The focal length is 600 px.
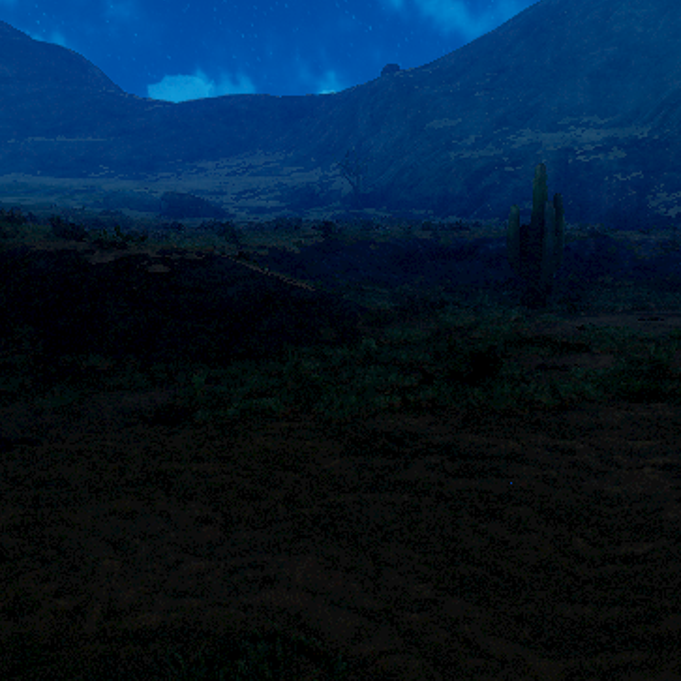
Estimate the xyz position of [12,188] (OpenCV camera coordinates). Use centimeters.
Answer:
(-3893, -1798, 6801)

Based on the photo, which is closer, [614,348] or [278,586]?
[278,586]

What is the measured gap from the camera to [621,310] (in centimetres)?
1680

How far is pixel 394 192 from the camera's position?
203 feet

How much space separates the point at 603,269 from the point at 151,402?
72.8ft

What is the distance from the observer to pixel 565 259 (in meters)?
25.5

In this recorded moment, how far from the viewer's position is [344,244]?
24.9 metres

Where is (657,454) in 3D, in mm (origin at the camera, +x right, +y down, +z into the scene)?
(1947, 709, 3899)

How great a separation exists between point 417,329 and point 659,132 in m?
50.1

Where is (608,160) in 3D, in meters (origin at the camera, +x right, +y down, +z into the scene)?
(21.33, -14.43, 50.00)

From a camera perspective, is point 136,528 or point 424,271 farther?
point 424,271

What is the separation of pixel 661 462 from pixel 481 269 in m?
21.9

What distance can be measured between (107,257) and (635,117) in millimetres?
61691

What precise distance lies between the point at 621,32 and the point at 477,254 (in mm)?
62285

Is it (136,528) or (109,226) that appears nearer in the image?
(136,528)

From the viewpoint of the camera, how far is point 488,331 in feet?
34.9

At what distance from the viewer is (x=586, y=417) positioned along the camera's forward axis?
199 inches

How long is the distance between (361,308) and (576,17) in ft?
275

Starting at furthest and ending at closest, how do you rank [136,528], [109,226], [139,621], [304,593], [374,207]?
[374,207]
[109,226]
[136,528]
[304,593]
[139,621]

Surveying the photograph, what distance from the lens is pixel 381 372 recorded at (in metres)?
7.33

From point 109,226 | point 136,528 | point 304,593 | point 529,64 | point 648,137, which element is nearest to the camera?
point 304,593

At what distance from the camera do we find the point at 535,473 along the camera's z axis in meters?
3.62

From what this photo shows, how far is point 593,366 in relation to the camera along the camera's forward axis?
7.84 m
